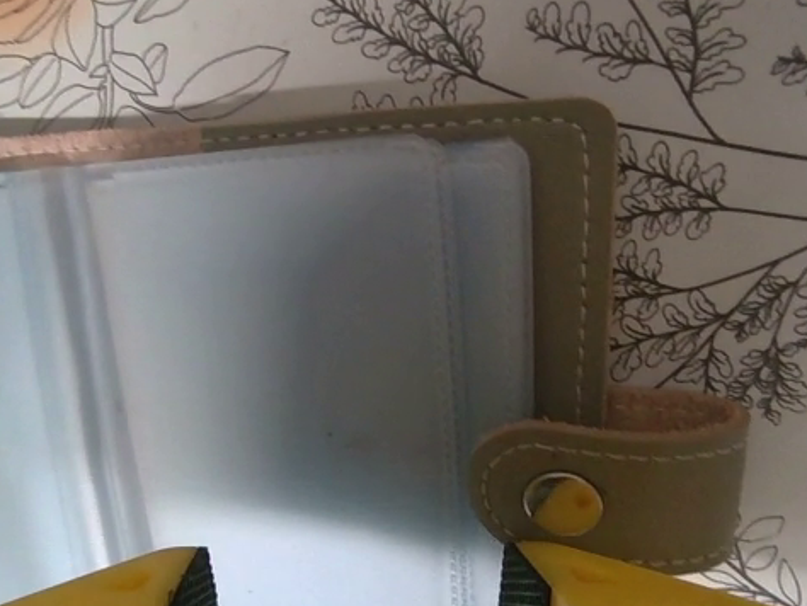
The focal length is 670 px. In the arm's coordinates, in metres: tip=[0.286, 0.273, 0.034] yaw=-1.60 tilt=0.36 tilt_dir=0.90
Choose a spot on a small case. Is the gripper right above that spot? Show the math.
Small case: pixel (302, 348)
Going straight down, the gripper lands at: (384, 520)
Offset right in the image ≈ -0.012 m
Offset up in the image ≈ 0.029 m
Image right, in the arm's axes = (cos(yaw), sin(yaw)) = (cos(-1.60), sin(-1.60)) = (-0.029, -1.000)
Image up, in the arm's axes = (-sin(yaw), cos(yaw)) = (1.000, -0.029)
Move = offset right · image right + offset up · image up = -0.012 · (-0.029, -1.000) + 0.029 · (1.000, -0.029) = (0.029, 0.011) m
New position = tip + move = (0.286, 0.273) + (0.029, 0.011) = (0.315, 0.284) m
Distance to move = √(0.029² + 0.011²) = 0.031 m
Lined up (within 0.02 m)? 0.031 ≥ 0.02, so no
